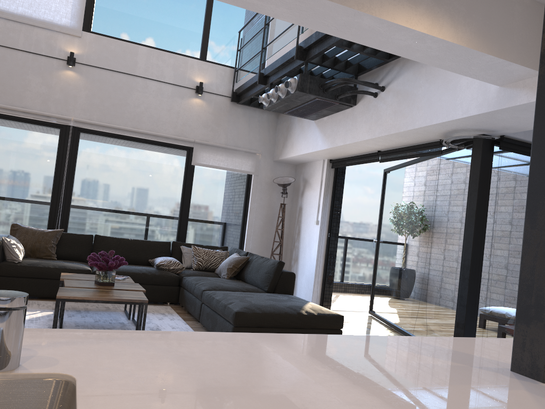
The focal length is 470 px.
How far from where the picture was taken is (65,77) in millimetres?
6106

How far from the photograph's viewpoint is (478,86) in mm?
3611

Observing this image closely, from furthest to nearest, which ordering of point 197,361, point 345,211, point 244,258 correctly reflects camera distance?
point 345,211 > point 244,258 > point 197,361

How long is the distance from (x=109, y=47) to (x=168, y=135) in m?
1.38

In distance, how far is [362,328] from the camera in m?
5.36

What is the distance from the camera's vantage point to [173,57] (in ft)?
21.8

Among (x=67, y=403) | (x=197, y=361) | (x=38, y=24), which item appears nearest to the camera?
(x=67, y=403)

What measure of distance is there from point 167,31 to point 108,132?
168 cm

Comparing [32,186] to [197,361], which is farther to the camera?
[32,186]

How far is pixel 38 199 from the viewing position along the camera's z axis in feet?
19.9

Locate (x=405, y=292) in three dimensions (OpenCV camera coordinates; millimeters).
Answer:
(1551, 940, 5489)

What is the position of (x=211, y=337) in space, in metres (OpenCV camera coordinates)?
(-0.16, 0.33, 1.24)

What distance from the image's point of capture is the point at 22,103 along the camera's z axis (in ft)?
19.4

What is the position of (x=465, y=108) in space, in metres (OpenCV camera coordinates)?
(1.52, -0.81, 3.71)

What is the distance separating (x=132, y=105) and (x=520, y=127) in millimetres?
4770

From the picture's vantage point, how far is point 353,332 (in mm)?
5092

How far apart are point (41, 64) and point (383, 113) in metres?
4.34

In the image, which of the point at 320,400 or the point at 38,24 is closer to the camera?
the point at 320,400

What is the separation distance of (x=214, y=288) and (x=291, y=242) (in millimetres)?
2697

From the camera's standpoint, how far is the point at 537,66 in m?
3.06

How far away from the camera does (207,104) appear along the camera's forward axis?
6.84 metres

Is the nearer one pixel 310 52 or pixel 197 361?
pixel 197 361

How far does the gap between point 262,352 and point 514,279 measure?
396 centimetres
